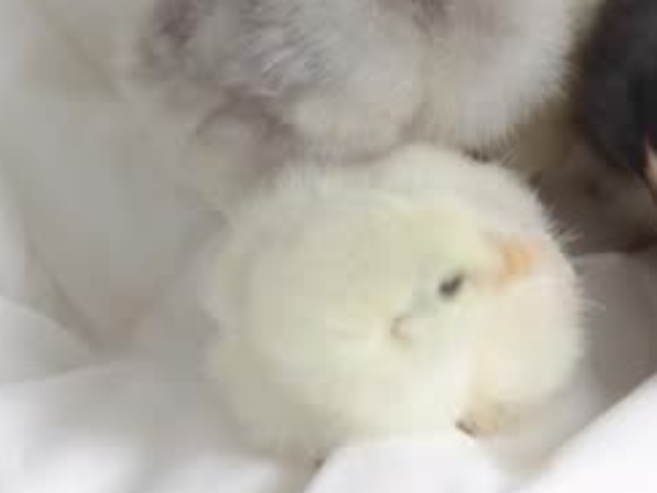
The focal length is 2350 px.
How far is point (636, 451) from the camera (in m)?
0.43
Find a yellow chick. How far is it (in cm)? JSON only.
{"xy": [389, 303], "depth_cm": 41.0}
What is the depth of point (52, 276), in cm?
51.0
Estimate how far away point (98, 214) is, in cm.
51.8
